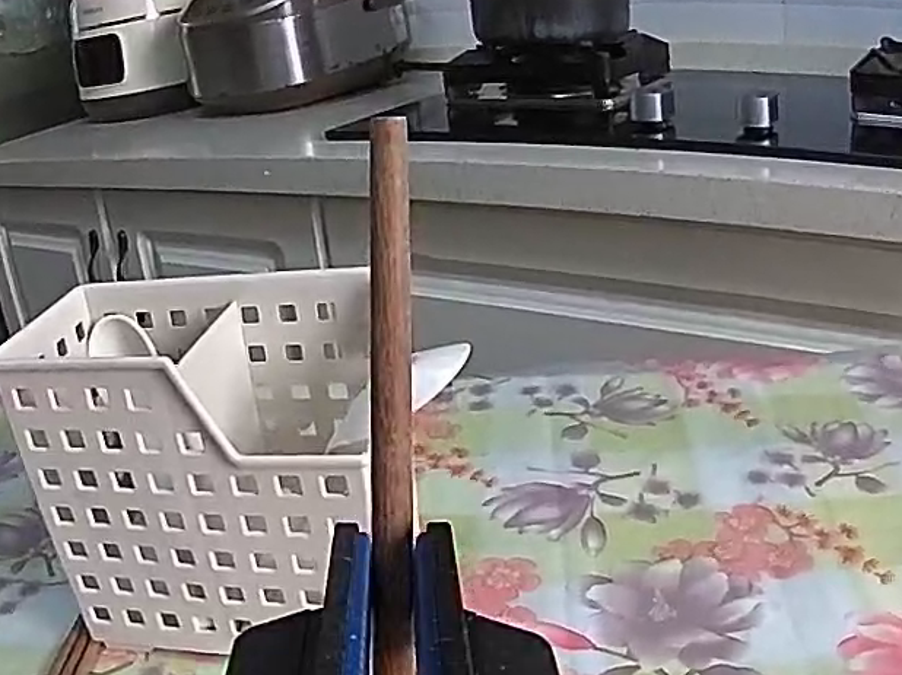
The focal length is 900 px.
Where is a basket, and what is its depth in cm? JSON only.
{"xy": [191, 493], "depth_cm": 32.8}
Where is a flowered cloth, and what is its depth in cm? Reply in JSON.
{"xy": [775, 566], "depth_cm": 37.9}
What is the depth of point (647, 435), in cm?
50.2
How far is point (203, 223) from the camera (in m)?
1.048
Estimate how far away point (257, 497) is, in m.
0.322
